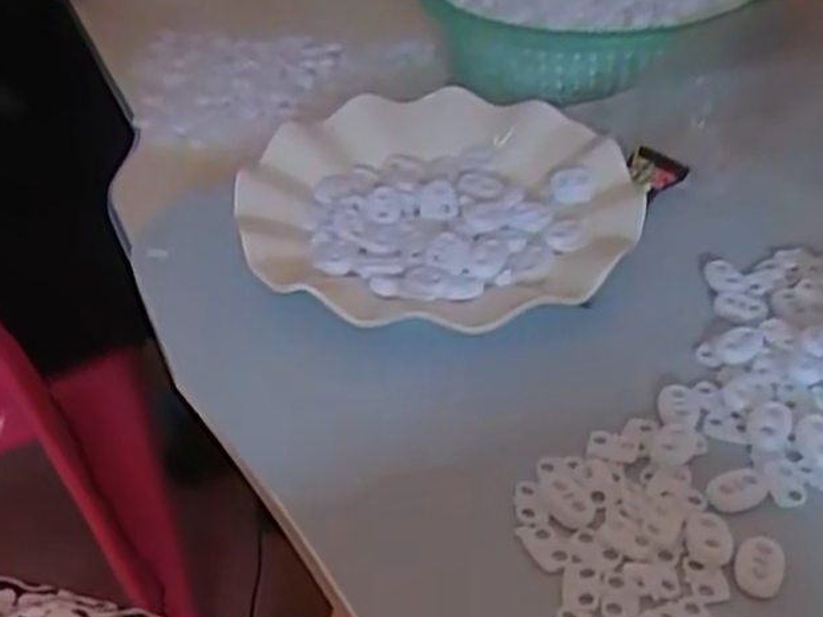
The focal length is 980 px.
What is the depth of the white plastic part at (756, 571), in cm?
32.0
